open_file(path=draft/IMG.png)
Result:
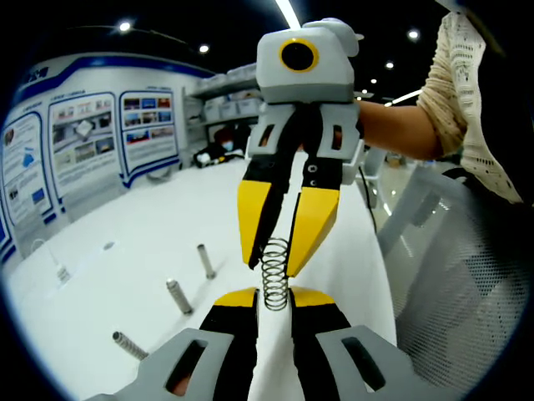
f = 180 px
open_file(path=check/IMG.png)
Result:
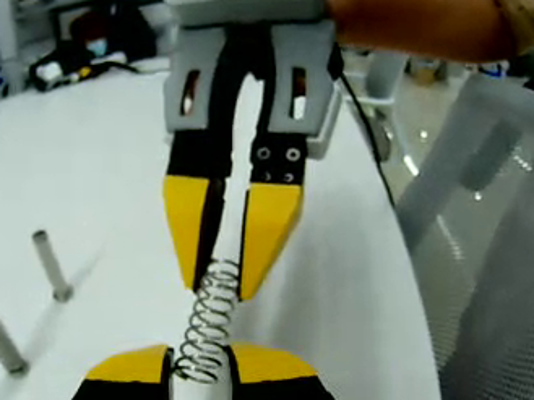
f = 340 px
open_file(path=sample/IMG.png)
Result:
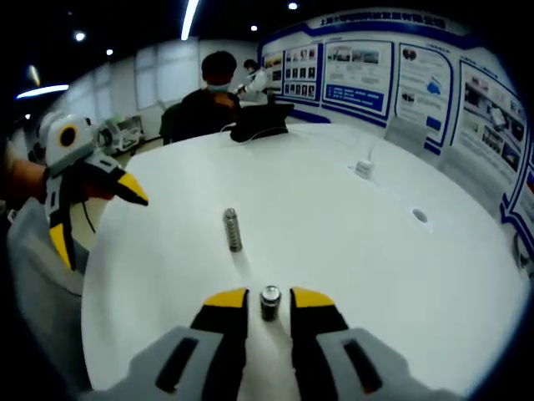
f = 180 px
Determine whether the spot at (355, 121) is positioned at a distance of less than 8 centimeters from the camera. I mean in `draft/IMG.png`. No
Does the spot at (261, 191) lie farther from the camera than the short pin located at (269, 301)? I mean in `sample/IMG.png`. Yes
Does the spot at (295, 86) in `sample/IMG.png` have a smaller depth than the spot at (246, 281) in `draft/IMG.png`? No
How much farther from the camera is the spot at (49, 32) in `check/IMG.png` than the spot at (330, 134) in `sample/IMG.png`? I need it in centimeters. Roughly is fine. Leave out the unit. 168
